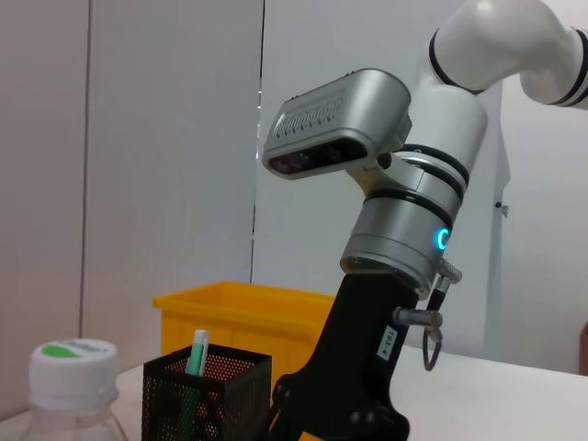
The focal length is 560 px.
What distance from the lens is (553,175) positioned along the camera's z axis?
2.549m

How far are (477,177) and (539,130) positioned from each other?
6.354 ft

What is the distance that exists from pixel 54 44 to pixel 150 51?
6.05 inches

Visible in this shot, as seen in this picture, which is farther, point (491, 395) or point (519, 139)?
point (519, 139)

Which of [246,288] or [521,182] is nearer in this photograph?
[246,288]

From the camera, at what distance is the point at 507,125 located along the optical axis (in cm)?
262.6

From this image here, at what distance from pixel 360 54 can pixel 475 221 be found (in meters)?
0.328

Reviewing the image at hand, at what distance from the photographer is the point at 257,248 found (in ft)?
3.307

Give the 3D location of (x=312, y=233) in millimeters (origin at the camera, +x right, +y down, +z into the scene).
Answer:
(43, 19, 969)

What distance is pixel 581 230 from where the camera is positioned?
2504 millimetres

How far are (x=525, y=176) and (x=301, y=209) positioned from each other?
1955 millimetres

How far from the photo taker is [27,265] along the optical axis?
57.9cm

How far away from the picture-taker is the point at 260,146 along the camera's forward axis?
99.1 centimetres

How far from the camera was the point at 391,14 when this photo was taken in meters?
0.902

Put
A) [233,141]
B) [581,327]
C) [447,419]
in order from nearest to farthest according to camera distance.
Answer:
[447,419] < [233,141] < [581,327]

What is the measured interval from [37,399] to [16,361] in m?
0.421

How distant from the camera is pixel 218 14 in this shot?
0.862 meters

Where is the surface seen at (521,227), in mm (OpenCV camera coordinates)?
(1079, 20, 2608)

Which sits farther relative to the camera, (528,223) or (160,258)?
(528,223)

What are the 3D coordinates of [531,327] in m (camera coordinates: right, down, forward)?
(1.111, 0.477, 2.578)

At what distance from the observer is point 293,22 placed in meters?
0.966

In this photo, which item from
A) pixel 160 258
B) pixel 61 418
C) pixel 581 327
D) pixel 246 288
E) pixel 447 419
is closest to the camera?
pixel 61 418

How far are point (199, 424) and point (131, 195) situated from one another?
392mm
